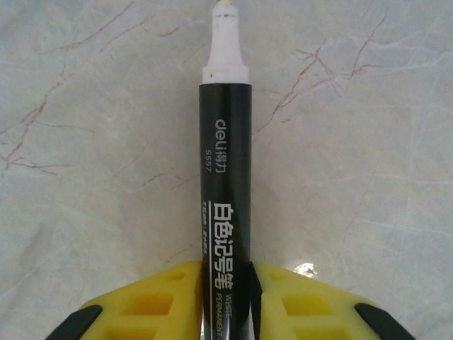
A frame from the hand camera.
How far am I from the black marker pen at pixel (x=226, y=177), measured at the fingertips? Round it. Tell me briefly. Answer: About 4 cm straight-line.
